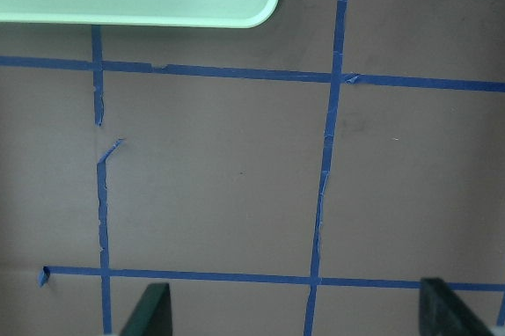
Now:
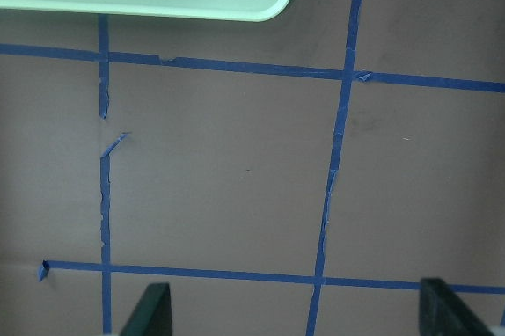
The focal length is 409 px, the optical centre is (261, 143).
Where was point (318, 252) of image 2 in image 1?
[313, 252]
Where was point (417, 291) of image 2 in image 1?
[416, 291]
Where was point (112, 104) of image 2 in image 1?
[107, 111]
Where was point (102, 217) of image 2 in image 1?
[100, 222]
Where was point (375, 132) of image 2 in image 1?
[365, 133]
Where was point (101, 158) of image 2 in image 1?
[98, 165]
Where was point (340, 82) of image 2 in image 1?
[328, 84]
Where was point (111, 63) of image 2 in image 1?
[105, 72]
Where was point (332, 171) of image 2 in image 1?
[323, 172]
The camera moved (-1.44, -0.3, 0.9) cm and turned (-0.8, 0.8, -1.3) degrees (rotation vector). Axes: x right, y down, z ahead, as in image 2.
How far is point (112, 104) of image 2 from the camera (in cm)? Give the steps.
In image 1: (107, 111)
Lens distortion: small
With the camera's turn undone = (107, 111) rotated by (0.8, -0.8, 1.3) degrees = (101, 101)
Disparity in x = 101 - 112 = -11 px
Pixels from centre = 101 - 261 = -160 px
Depth = (focal length × move right - pixels from centre × move ahead) / disparity = (409 × (-1.44) - (-160) × 0.9) / (-11) = (-588.96 - (-144)) / (-11) = -444.96 / (-11) = 40.5 cm
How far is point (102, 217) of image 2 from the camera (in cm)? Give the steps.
In image 1: (100, 222)
Lens distortion: small
With the camera's turn undone = (100, 222) rotated by (0.8, -0.8, 1.3) degrees = (92, 213)
Disparity in x = 92 - 102 = -10 px
Pixels from centre = 92 - 261 = -169 px
Depth = (focal length × move right - pixels from centre × move ahead) / disparity = (409 × (-1.44) - (-169) × 0.9) / (-10) = (-588.96 - (-152.1)) / (-10) = -436.86 / (-10) = 43.7 cm
